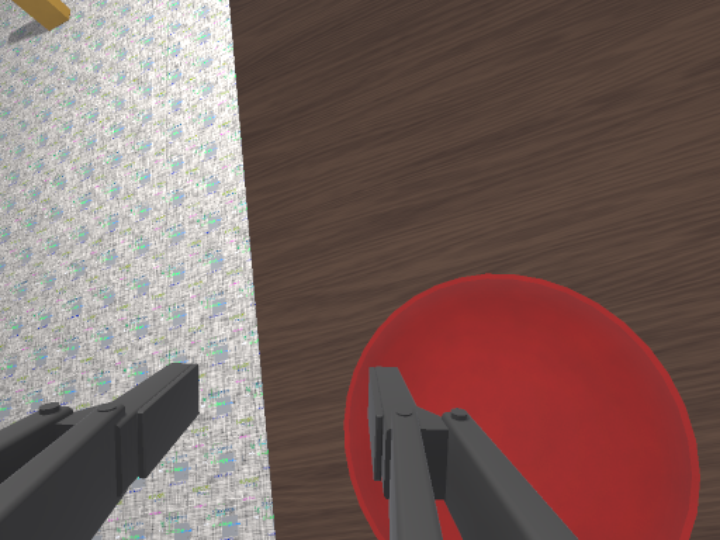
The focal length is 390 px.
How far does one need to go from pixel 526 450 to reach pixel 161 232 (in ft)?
5.66

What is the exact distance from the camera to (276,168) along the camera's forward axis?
391 millimetres

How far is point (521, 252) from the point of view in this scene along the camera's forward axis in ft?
0.96

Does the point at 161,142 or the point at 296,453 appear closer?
the point at 296,453

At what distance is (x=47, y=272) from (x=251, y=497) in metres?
1.45

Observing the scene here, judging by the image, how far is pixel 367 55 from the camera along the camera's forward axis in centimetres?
39.7

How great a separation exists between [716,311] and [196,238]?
5.313 feet

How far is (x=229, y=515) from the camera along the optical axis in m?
1.21

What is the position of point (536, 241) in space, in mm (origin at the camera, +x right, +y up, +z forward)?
(130, 21, 290)

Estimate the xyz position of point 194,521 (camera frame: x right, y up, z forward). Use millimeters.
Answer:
(-520, -791, 1243)

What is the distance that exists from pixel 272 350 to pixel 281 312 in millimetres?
33

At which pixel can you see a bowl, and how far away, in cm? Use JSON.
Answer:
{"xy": [540, 404], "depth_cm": 25.5}

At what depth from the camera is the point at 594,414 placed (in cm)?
23.6

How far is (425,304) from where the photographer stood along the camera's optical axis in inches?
9.72

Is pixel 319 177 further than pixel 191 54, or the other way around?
pixel 191 54

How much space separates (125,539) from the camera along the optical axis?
51.16 inches

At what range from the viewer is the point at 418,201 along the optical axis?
13.01 inches
